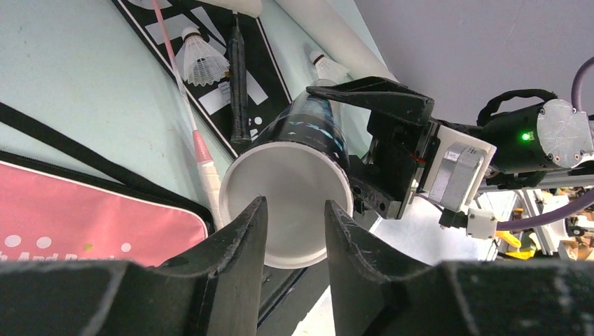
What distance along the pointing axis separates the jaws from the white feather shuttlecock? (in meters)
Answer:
0.327m.
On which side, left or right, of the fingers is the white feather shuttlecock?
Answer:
Left.
